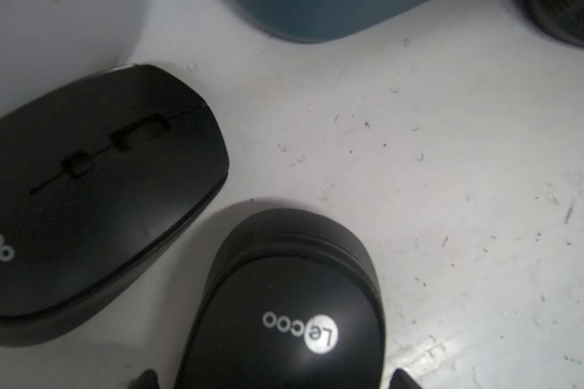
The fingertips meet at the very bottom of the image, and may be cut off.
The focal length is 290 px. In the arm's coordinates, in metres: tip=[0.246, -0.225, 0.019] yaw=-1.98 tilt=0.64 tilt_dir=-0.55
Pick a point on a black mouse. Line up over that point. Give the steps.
Black mouse: pixel (286, 346)
Spot straight below the gripper: (272, 382)
Gap right in the picture: about 0.001 m
Gap up in the picture: about 0.015 m
Picture right, in the arm's axes = (cos(yaw), sin(yaw)) = (cos(-1.98), sin(-1.98)) = (-0.398, -0.917)
Picture up, in the arm's axes = (-sin(yaw), cos(yaw)) = (0.917, -0.398)
Move = gap right * picture right + gap up * picture up = 0.001 * (-0.398, -0.917) + 0.015 * (0.917, -0.398) = (0.013, -0.007) m
New position = tip + move = (0.246, -0.225) + (0.013, -0.007) = (0.259, -0.232) m
Length of the move = sqrt(0.013^2 + (-0.007)^2) = 0.015 m
Lined up already (within 0.02 m)? 0.015 < 0.02, so yes
